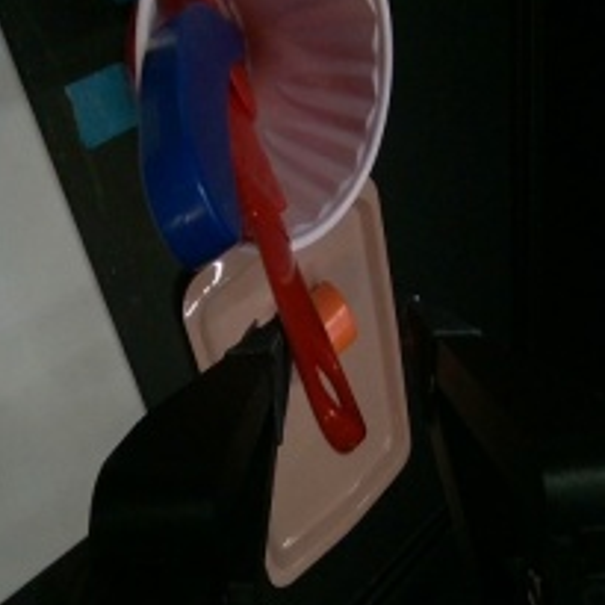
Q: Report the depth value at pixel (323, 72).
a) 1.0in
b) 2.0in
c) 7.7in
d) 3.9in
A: c
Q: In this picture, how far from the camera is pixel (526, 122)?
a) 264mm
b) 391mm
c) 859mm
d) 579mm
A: b
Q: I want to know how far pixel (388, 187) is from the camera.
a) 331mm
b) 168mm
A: a
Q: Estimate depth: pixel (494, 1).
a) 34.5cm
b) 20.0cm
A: a
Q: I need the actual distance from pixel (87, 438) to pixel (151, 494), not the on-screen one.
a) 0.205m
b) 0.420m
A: a
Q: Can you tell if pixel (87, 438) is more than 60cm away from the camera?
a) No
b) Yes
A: a
